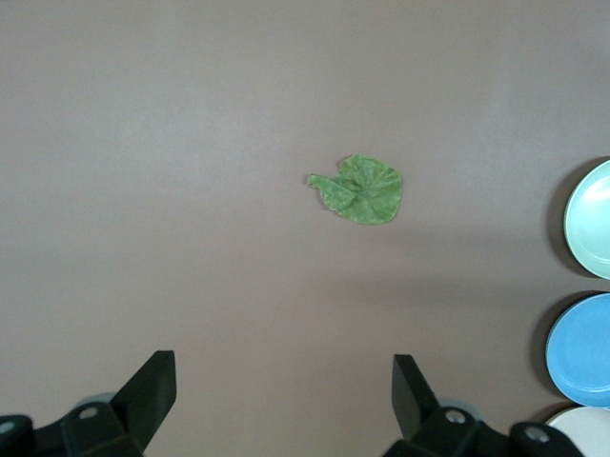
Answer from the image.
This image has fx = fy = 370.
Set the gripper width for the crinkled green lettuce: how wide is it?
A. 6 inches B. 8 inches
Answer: A
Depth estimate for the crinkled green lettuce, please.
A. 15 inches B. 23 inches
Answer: B
